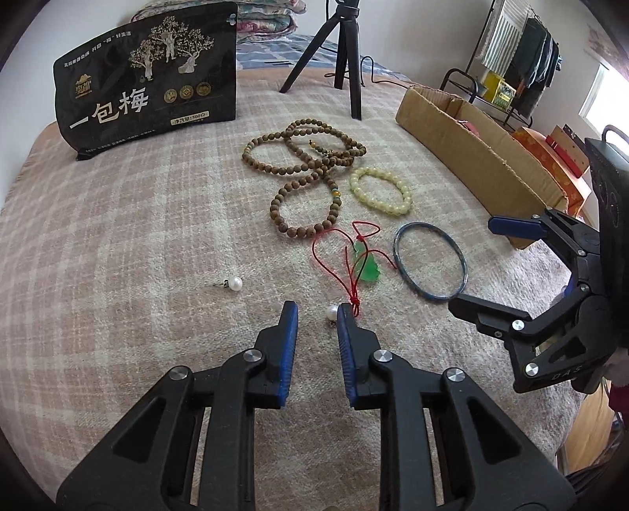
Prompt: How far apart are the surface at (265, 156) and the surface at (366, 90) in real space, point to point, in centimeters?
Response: 31.1

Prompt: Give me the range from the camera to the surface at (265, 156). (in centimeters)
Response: 21.1

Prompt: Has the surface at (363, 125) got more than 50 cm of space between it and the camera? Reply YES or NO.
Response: NO

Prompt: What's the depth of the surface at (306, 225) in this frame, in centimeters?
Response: 17.1

